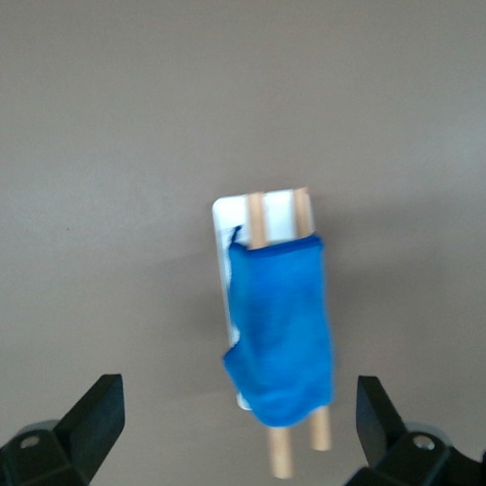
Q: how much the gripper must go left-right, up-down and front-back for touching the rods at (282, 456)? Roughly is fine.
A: Right 25 mm, down 129 mm, forward 162 mm
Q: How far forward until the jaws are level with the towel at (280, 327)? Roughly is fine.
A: 151 mm
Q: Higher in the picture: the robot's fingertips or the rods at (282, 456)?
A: The robot's fingertips
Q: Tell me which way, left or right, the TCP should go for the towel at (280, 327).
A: Right
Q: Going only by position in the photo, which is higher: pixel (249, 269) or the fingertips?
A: Pixel (249, 269)
